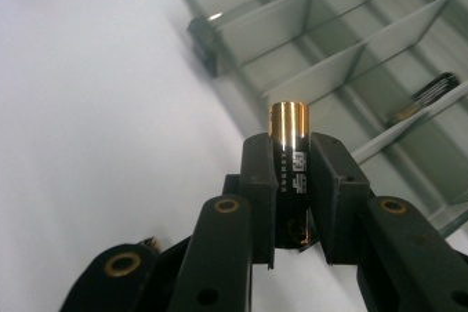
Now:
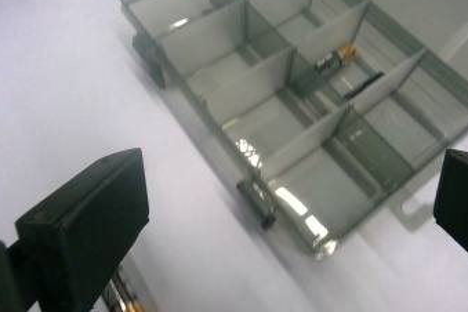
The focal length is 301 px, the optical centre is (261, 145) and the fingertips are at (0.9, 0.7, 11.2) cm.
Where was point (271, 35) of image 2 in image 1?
[335, 27]
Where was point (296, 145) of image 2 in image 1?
[367, 150]
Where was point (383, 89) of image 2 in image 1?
[457, 96]
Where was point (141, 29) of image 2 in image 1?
[199, 14]
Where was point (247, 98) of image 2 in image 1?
[306, 95]
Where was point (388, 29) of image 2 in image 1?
out of view
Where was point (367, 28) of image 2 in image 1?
[438, 25]
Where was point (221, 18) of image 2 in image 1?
[284, 6]
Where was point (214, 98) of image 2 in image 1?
[275, 93]
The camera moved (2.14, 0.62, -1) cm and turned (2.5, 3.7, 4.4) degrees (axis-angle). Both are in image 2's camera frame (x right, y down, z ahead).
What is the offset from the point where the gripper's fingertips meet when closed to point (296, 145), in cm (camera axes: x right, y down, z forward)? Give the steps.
Match in image 1: (367, 150)
Lens distortion: small
Without the rotation = (367, 150) rotated by (-2.5, -3.7, -4.4) degrees = (346, 156)
Disparity in x = 346 - 296 = 50 px
Pixels from centre = 346 - 261 = 85 px
Depth = (focal length * move right - pixels from centre * move ahead) / disparity = (301 * 2.14 - 85 * (-1)) / 50 = (644.14 - (-85)) / 50 = 729.14 / 50 = 14.6 cm
Right of the camera = (x - centre x) * depth / focal length = (296 - 261) * 14.6 / 301 = 1.7 cm
Down from the camera = (y - centre y) * depth / focal length = (145 - 145) * 14.6 / 301 = 0.0 cm
From the fingertips = (right, down, depth) - fingertips = (1.7, 0.0, 14.6) - (0.9, 0.7, 11.2) = (0.8, -0.7, 3.4) cm
Is that point where the fingertips would close? no
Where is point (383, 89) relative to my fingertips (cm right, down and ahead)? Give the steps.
Match in image 1: (457, 96)
Lens distortion: small
Without the rotation = (457, 96) rotated by (-2.5, -3.7, -4.4) degrees = (426, 98)
Disparity in x = 426 - 383 = 43 px
Pixels from centre = 426 - 261 = 165 px
Depth = (focal length * move right - pixels from centre * move ahead) / disparity = (301 * 2.14 - 165 * (-1)) / 43 = (644.14 - (-165)) / 43 = 809.14 / 43 = 18.8 cm
Right of the camera = (x - centre x) * depth / focal length = (383 - 261) * 18.8 / 301 = 7.6 cm
Down from the camera = (y - centre y) * depth / focal length = (89 - 145) * 18.8 / 301 = -3.5 cm
From the fingertips = (right, down, depth) - fingertips = (7.6, -3.5, 18.8) - (0.9, 0.7, 11.2) = (6.7, -4.2, 7.6) cm
Is that point where the fingertips would close? no
